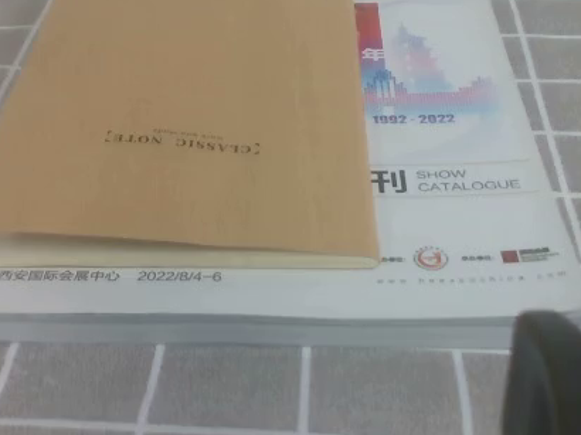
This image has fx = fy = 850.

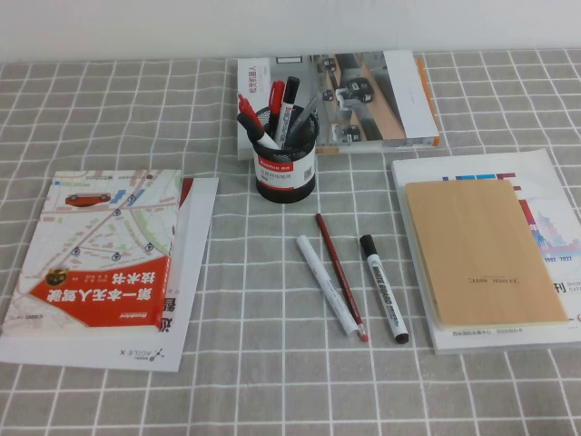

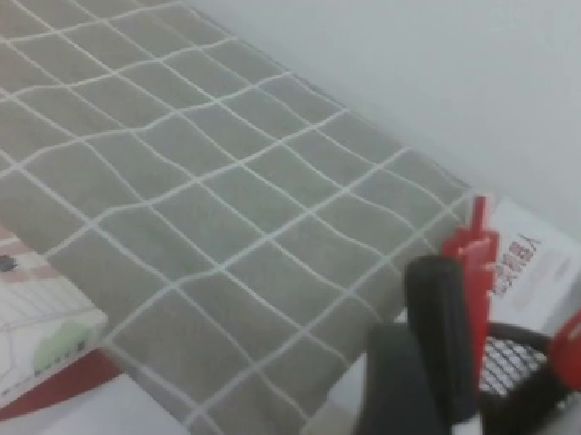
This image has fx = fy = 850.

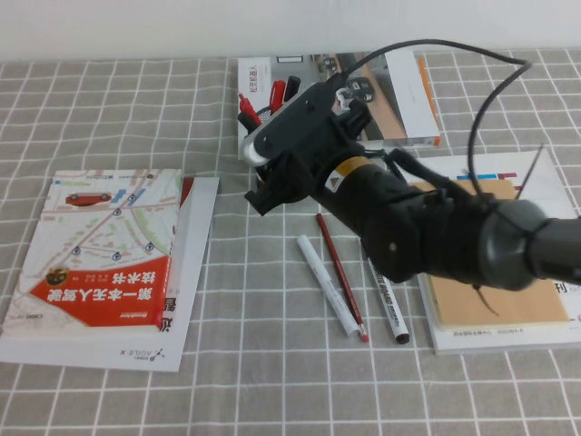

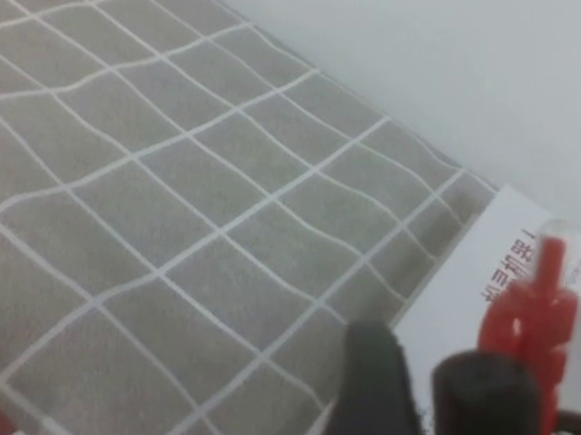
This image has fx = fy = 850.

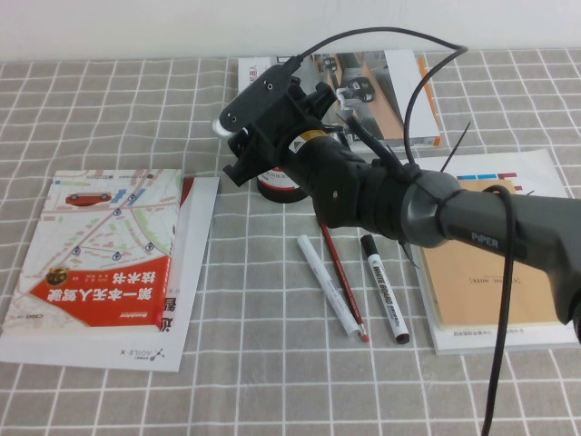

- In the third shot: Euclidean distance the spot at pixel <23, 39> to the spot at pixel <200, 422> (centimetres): 27.0
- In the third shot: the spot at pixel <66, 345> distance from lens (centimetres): 29.8
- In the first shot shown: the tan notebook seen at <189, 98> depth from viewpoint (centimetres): 33.7
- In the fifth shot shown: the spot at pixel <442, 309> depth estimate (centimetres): 31.8
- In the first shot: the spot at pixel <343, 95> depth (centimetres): 34.5
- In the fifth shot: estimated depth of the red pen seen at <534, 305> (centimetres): 14.7
